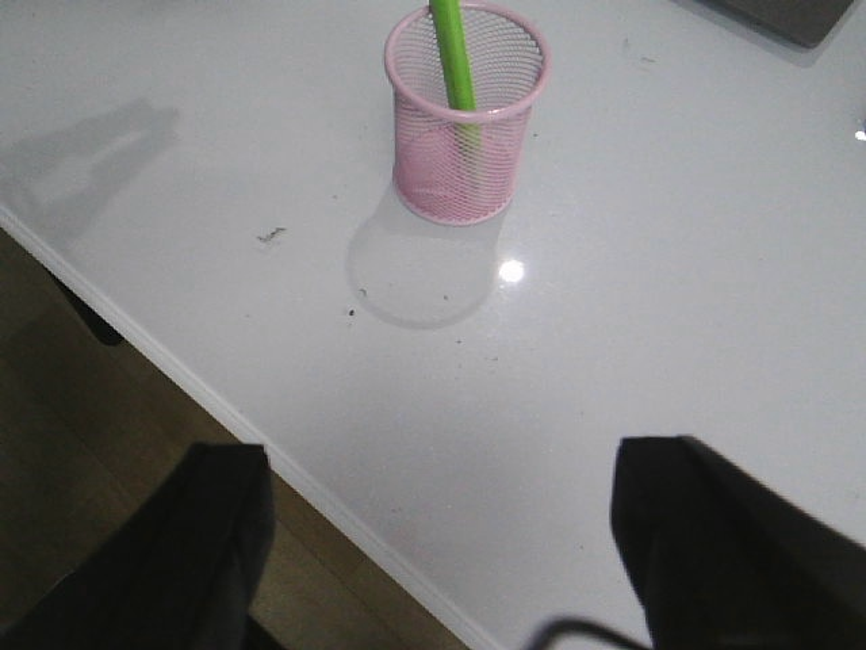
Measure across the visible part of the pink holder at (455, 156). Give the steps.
Actual span ≈ 7.3 cm
Edges: (396, 119), (531, 108)
Span in pixels = √((531 - 396)² + (119 - 108)²) = 135 px
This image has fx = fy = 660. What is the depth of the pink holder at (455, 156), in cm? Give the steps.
Depth = focal length × actual span / span in pixels = 660 × 7.3 / 135 = 35.7 cm
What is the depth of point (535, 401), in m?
0.371
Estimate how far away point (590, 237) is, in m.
0.423
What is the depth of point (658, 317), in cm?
39.8
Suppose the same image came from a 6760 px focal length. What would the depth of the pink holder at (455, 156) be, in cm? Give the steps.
Depth = focal length × actual span / span in pixels = 6760 × 7.3 / 135 = 365.5 cm
